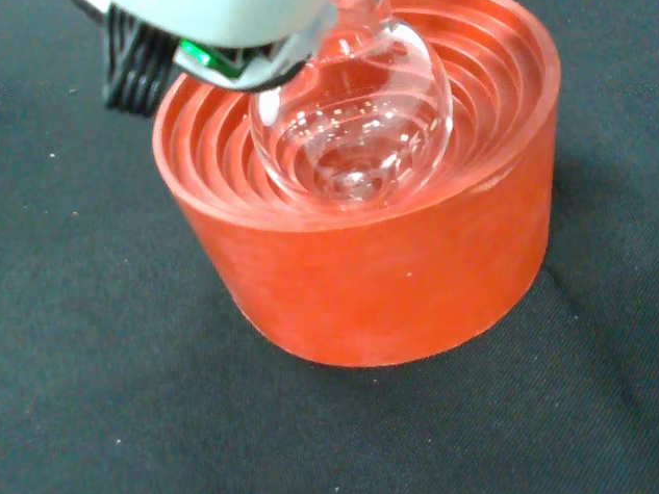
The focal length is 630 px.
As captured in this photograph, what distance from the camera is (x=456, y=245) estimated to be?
0.13 metres

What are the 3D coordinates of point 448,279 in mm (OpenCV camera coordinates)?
(25, 7, 135)

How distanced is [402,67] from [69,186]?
14.3 cm

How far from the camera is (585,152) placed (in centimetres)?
18.9

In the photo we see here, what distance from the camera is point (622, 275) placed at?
6.22 inches

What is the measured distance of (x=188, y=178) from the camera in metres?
0.15

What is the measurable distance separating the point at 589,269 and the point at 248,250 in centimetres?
8.8

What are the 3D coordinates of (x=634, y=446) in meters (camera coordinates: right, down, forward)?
(0.062, 0.041, 0.130)

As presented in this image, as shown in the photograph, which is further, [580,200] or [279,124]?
[580,200]

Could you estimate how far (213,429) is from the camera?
153 mm

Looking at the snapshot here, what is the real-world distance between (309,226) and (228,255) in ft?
0.09

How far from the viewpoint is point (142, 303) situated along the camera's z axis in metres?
0.19

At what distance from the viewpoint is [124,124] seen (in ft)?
0.83

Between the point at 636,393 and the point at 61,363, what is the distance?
0.475 feet

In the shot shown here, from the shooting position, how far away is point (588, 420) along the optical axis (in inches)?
5.33

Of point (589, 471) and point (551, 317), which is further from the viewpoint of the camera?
point (551, 317)

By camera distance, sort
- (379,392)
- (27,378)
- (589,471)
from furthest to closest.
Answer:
(27,378), (379,392), (589,471)

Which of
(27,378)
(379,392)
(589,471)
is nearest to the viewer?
(589,471)

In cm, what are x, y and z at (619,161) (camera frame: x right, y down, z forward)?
(8.3, -2.5, 18.4)

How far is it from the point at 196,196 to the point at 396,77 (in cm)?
5.2

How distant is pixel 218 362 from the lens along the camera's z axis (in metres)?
0.17

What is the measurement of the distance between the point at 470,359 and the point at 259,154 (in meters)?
0.07

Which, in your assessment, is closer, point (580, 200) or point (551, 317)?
point (551, 317)
